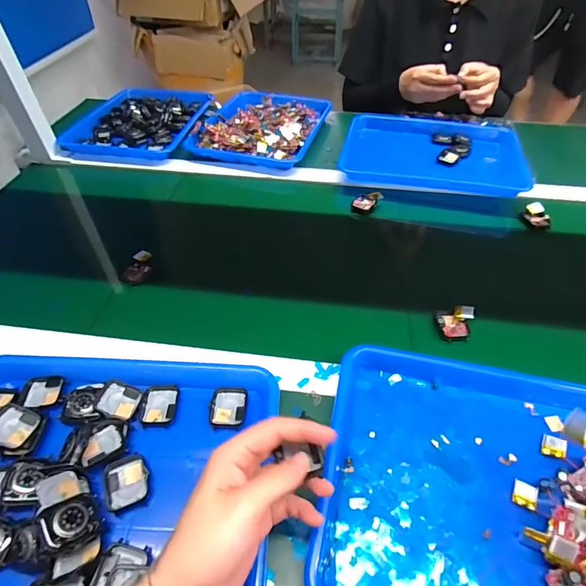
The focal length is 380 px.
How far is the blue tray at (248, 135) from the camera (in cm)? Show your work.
Opposite edges: (183, 148), (331, 104)
Real span ≈ 34.9 cm
Span in the image = √((331 - 183)² + (148 - 104)²) = 154 px
Distance = focal length · real span / span in the image = 380 · 34.9 / 154 = 86.1 cm
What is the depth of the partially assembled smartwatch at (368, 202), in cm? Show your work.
Opposite edges: (350, 205), (382, 197)
Real span ≈ 5.7 cm
Span in the image = √((382 - 350)² + (205 - 197)²) = 33 px
Distance = focal length · real span / span in the image = 380 · 5.7 / 33 = 65.6 cm
